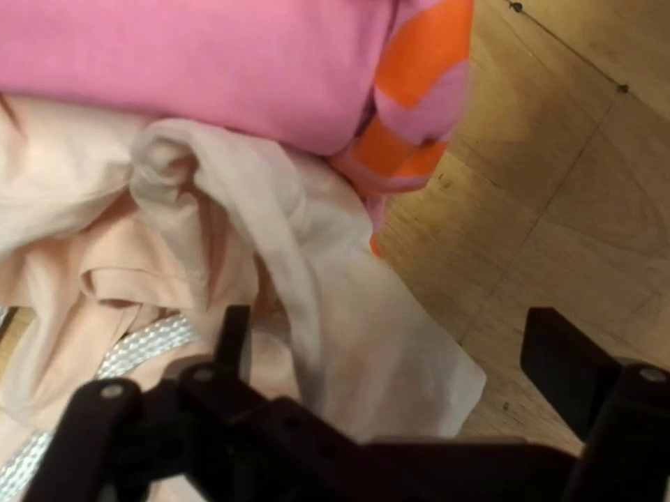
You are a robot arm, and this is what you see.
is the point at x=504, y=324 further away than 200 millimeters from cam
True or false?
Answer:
True
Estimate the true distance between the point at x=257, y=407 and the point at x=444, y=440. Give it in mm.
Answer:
approx 37 millimeters
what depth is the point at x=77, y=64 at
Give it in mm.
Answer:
Maybe 129 millimeters.
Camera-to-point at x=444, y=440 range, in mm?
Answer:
Somewhere near 100 millimeters.
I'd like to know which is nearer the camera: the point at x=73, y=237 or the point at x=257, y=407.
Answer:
It's the point at x=257, y=407.
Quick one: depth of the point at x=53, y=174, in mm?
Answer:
That's 144 millimeters.
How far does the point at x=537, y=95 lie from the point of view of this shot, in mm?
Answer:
Around 260 millimeters.
